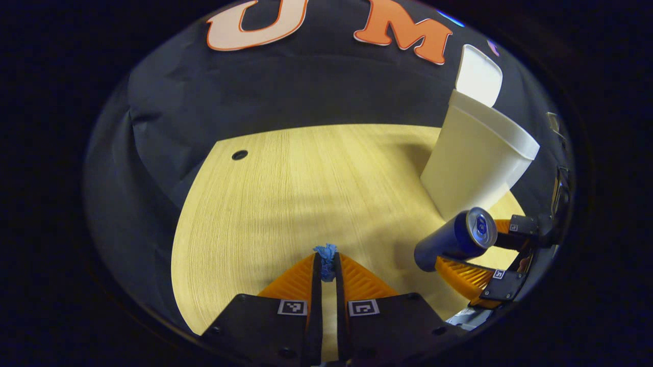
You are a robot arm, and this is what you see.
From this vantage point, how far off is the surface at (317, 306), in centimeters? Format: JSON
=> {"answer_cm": 6.7}
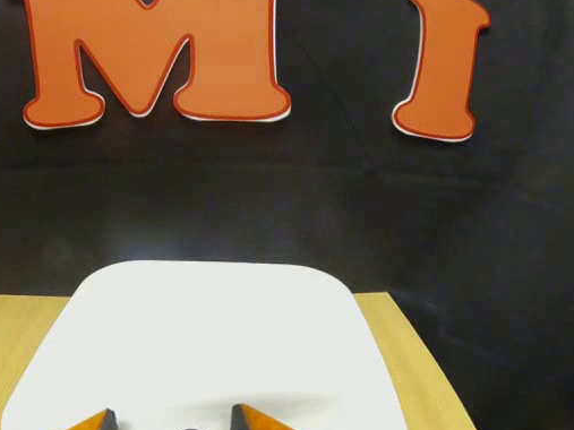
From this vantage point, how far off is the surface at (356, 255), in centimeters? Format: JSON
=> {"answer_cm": 63.7}
